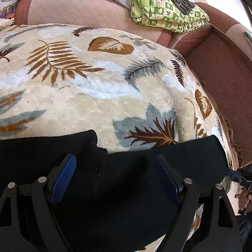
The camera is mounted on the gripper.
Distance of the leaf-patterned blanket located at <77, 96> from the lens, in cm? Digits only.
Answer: 15.7
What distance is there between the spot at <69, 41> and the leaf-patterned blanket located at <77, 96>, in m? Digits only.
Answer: 0.193
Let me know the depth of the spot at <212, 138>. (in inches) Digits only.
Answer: 10.0
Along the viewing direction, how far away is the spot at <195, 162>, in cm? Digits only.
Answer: 18.2
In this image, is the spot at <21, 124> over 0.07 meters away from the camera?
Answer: yes
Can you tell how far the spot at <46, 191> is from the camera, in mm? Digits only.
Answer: 57
